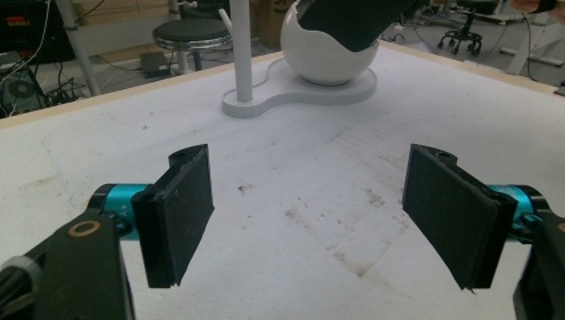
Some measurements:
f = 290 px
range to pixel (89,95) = 1631 millimetres
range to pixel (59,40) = 2154 millimetres
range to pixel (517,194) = 78 millimetres
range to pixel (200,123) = 342 millimetres
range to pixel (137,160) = 282 millimetres
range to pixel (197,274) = 190 millimetres
